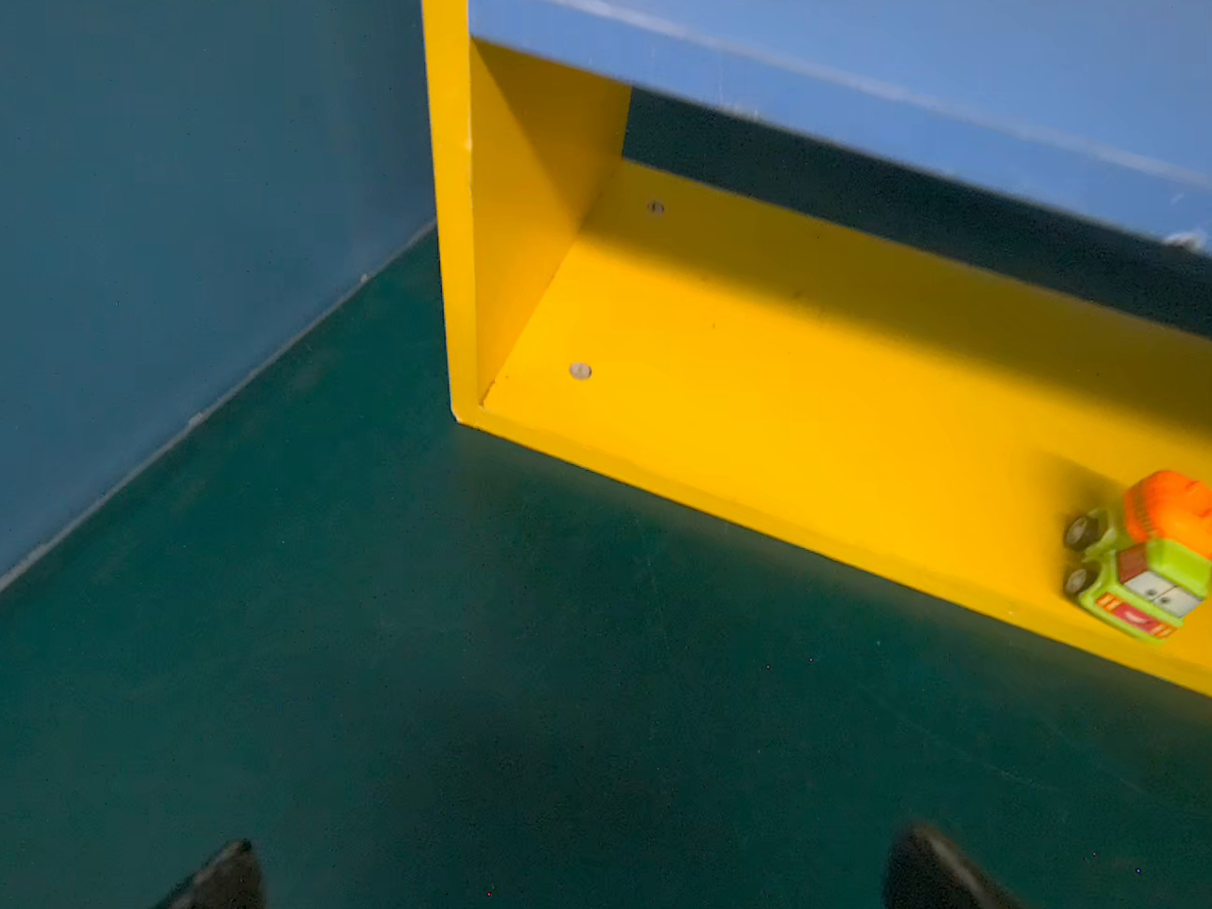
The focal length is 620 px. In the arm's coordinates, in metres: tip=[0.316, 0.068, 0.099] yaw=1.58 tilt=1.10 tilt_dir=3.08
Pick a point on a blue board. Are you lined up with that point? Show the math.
Blue board: pixel (1173, 85)
Going straight down, the gripper lands at: (527, 902)
Offset right in the image ~ 0.129 m
Offset up in the image ~ 0.137 m
Image right, in the arm's axes = (cos(yaw), sin(yaw)) = (cos(1.58), sin(1.58)) = (-0.009, 1.000)
Image up, in the arm's axes = (-sin(yaw), cos(yaw)) = (-1.000, -0.009)
Move = offset right * image right + offset up * image up = 0.129 * (-0.009, 1.000) + 0.137 * (-1.000, -0.009) = (-0.138, 0.128) m
Goal = tip + move = (0.316, 0.068) + (-0.138, 0.128) = (0.178, 0.196) m
Distance to move = sqrt((-0.138)**2 + 0.128**2) = 0.188 m
Lined up (within 0.02 m)? 0.188 >= 0.02, so no
